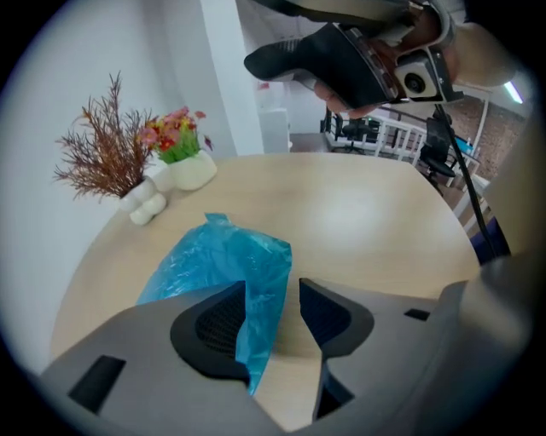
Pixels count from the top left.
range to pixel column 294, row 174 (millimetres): 269
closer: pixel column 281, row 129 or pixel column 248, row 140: pixel column 248, row 140
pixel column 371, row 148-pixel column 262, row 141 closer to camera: pixel column 262, row 141
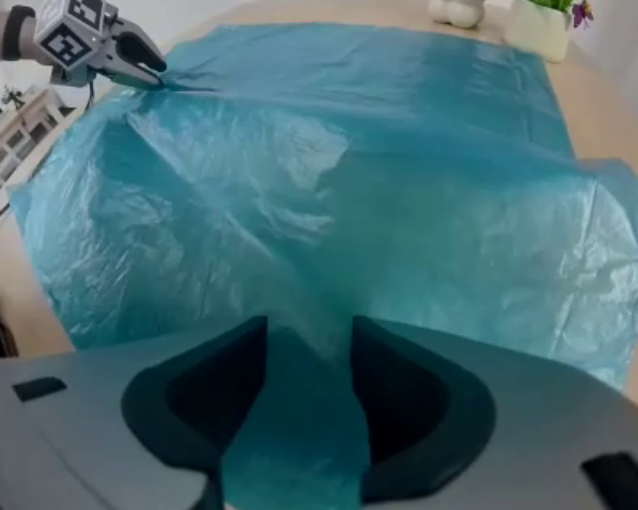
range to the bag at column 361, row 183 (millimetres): 155
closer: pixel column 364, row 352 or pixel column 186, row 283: pixel column 364, row 352
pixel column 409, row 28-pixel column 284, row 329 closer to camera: pixel column 284, row 329
